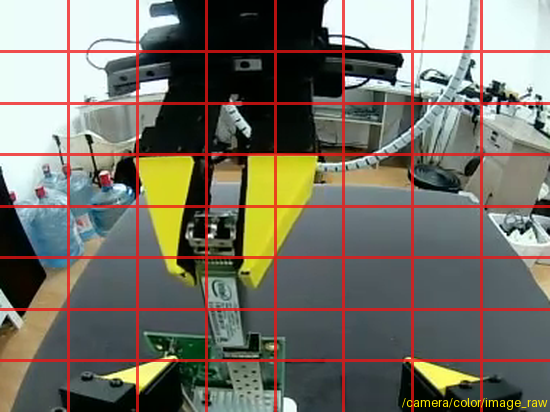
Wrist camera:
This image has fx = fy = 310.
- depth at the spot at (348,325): 0.300 m.
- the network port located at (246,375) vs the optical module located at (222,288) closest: The optical module.
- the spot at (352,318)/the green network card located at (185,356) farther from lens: The spot at (352,318).
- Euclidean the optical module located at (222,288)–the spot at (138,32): 3.199 m.
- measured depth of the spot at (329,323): 0.304 m.
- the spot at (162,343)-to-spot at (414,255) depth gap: 0.275 m.
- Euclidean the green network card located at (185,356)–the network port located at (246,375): 0.032 m.
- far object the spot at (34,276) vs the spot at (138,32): The spot at (138,32).
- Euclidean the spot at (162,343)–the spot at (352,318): 0.238 m.
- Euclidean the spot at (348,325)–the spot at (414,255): 0.169 m.
